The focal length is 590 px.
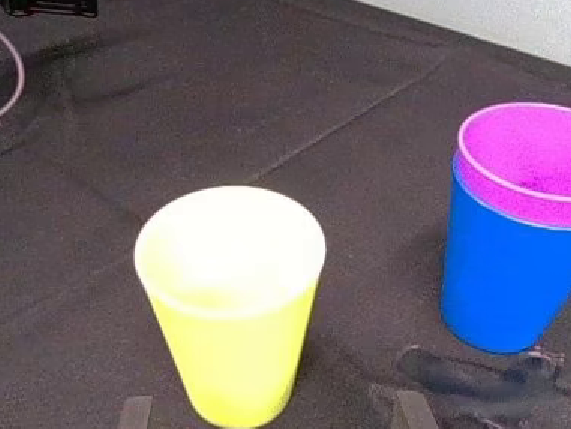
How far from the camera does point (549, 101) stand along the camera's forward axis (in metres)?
0.432

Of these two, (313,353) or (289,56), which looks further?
(289,56)

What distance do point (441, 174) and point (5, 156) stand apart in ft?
0.927

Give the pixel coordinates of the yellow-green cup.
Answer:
[231, 305]

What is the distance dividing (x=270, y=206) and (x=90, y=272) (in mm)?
132

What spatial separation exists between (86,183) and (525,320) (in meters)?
0.256

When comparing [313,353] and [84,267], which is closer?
[313,353]

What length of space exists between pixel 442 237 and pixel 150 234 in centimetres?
18.1

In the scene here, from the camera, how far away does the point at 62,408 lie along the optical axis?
239 mm

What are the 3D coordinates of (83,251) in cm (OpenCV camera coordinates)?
(-11.0, 2.0, 31.3)

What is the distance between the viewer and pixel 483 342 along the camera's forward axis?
26.3cm

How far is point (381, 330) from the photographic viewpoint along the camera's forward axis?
0.275 metres

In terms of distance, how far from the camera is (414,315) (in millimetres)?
283

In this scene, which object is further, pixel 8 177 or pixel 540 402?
pixel 8 177

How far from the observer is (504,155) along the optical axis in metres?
0.260

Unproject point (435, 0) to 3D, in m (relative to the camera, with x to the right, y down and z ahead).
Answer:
(0.203, -0.292, 0.829)

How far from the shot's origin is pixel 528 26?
75.2cm

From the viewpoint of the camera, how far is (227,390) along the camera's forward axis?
20.9cm
